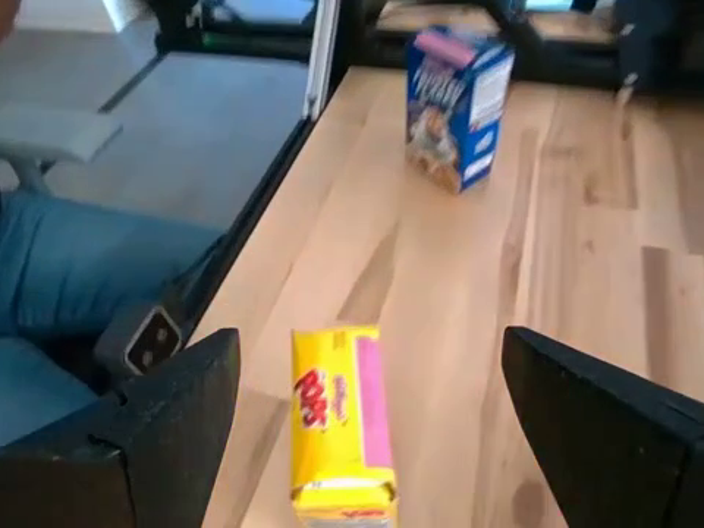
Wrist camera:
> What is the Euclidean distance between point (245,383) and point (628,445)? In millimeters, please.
Roughly 297mm.
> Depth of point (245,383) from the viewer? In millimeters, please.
Roughly 336mm.
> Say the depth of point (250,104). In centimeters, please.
Roughly 205.6cm.
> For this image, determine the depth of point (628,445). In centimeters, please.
Roughly 6.9cm.
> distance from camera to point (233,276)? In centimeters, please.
Roughly 39.9cm.
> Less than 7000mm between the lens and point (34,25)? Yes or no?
Yes.
